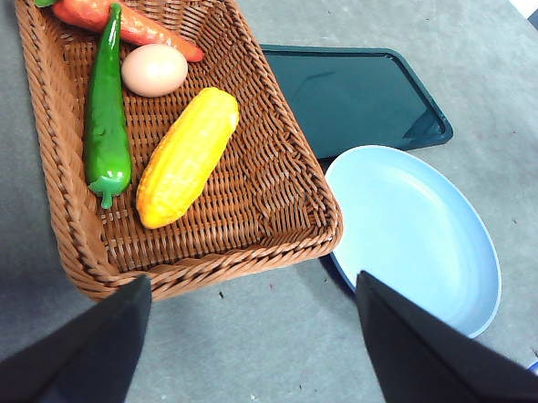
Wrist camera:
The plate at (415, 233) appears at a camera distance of 0.43 metres.
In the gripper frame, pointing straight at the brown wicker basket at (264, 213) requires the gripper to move down.
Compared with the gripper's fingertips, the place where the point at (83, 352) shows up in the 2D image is lower.
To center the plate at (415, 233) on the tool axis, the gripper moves 0.17 metres right and 0.13 metres down.
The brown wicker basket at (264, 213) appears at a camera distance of 0.35 metres.
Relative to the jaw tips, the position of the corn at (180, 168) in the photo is higher.
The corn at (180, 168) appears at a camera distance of 0.30 metres.
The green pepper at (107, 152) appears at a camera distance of 0.29 metres.
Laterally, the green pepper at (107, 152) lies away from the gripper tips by 0.11 metres left.
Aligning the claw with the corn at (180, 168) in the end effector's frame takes 0.05 metres left and 0.02 metres down.
